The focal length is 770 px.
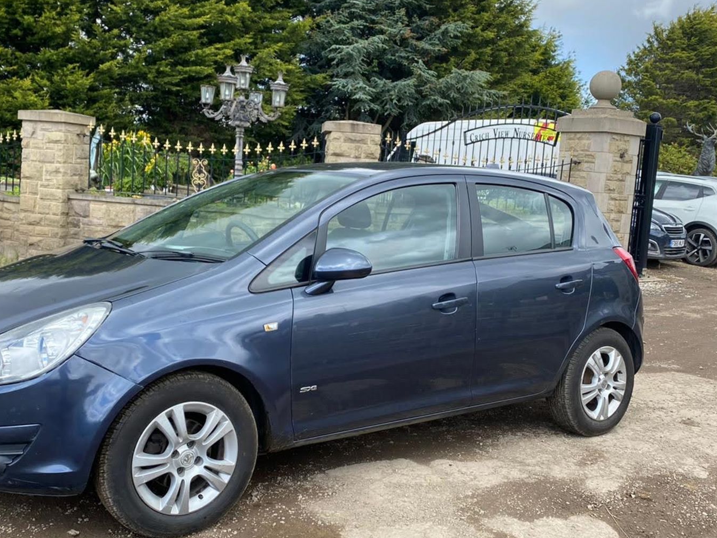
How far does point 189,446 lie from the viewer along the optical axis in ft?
10.5

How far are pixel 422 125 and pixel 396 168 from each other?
1404cm

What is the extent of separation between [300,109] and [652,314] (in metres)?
17.7

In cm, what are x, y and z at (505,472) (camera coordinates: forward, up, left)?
(417, -108, -78)

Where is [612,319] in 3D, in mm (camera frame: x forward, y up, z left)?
(4712, -300, -1522)

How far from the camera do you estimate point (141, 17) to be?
19.9 metres

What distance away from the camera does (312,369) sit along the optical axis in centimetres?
349

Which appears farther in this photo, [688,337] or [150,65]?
[150,65]

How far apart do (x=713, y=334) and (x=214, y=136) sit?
17.3m

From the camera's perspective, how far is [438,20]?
996 inches

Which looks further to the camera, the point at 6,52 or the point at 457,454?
the point at 6,52

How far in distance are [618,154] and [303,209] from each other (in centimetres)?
794

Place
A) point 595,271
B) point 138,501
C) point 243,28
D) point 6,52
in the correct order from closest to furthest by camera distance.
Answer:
point 138,501 → point 595,271 → point 6,52 → point 243,28

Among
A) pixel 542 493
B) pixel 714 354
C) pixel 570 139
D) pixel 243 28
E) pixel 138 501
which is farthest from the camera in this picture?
pixel 243 28

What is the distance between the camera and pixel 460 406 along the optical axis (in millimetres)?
4142

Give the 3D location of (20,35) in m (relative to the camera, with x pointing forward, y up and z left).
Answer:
(18.82, 5.83, 8.44)

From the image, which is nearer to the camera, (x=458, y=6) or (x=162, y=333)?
(x=162, y=333)

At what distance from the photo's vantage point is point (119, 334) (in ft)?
10.0

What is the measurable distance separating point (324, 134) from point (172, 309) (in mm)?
7214

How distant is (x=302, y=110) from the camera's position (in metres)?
25.1

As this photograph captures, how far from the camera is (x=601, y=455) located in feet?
14.8

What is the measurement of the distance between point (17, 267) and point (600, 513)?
313cm

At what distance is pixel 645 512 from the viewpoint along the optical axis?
12.5 ft
